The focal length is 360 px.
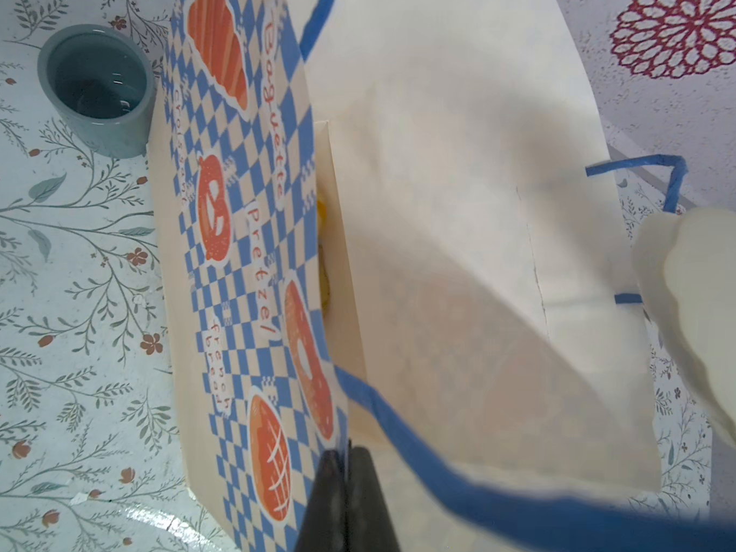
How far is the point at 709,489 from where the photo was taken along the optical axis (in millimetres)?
651

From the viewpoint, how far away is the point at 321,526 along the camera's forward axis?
0.069 m

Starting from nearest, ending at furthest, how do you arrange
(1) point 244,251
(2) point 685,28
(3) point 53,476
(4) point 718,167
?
1. (1) point 244,251
2. (3) point 53,476
3. (2) point 685,28
4. (4) point 718,167

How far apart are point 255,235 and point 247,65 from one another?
0.053 m

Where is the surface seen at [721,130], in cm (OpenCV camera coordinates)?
(54.9, -21.4, 58.7)

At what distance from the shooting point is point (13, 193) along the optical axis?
0.968 feet

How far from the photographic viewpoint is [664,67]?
514mm

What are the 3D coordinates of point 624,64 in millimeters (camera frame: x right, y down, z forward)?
(363, -282, 524)

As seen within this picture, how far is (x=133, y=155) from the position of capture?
0.331 m

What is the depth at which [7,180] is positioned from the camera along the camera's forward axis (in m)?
0.294

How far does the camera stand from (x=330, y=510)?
0.240ft

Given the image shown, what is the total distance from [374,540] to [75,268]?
0.363m

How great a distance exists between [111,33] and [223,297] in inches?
10.21

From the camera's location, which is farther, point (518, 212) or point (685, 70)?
point (685, 70)

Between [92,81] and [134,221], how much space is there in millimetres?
121

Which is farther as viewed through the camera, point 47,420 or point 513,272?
point 47,420

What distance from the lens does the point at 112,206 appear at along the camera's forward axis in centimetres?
32.5

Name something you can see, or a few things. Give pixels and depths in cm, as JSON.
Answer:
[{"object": "blue-grey cup", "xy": [98, 90], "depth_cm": 31.5}]
